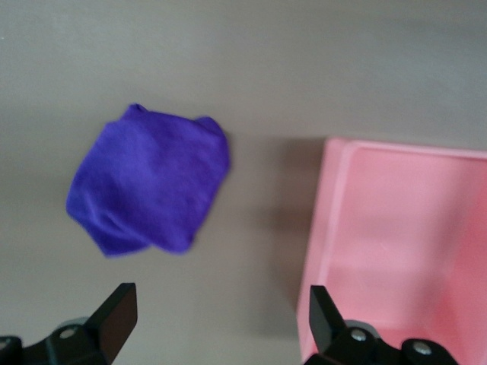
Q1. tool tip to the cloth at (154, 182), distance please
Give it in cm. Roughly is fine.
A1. 26

